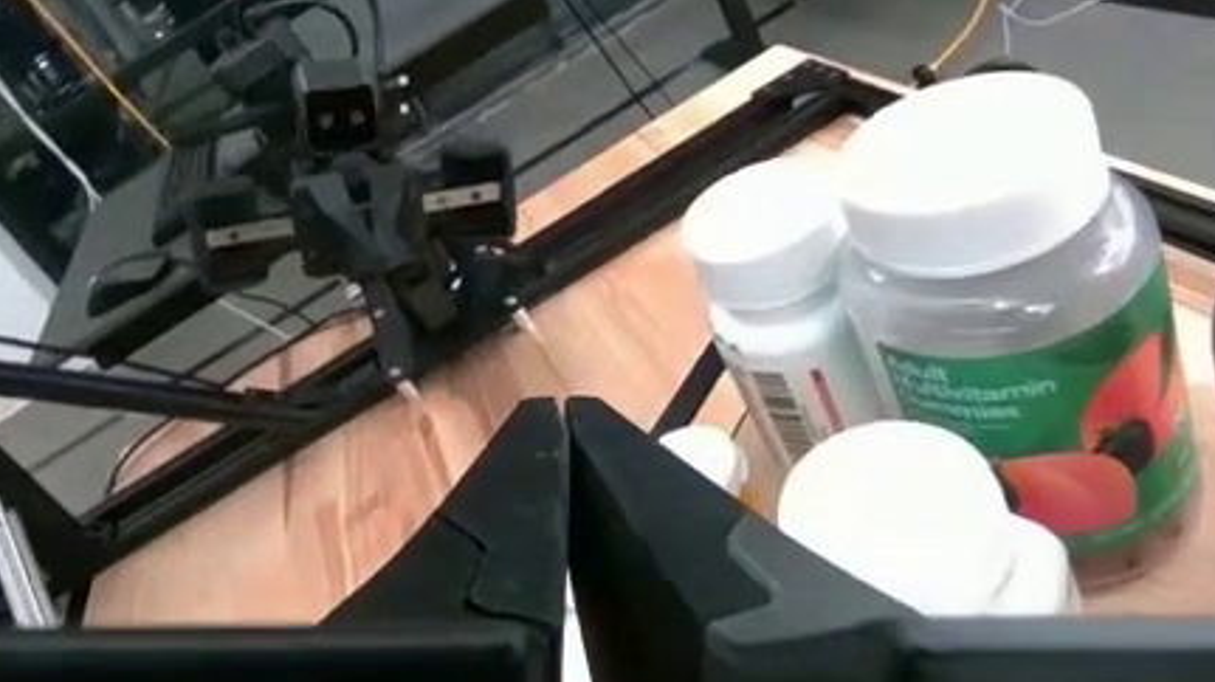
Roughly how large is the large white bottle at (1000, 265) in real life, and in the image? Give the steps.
Actual span ~ 12.4 cm
Edges: (929, 89), (1127, 574)
Apparent span = sqrt((1127 - 929)**2 + (574 - 89)**2) = 524 px
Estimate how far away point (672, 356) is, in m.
0.612
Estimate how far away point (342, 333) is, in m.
0.874
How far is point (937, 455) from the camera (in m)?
0.170
